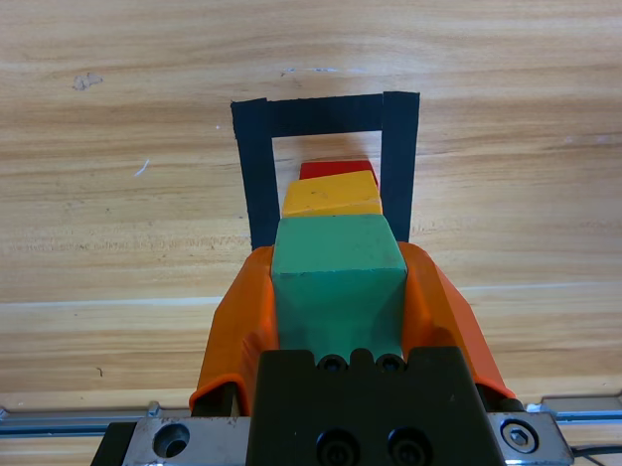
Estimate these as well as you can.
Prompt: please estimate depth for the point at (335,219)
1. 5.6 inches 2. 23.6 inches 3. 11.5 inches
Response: 1

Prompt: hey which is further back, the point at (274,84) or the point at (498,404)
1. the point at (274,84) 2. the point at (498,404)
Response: 1

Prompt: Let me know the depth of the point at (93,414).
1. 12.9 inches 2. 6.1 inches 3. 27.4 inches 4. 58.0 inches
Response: 1

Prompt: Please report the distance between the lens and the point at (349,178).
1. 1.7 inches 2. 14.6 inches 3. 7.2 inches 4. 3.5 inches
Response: 3

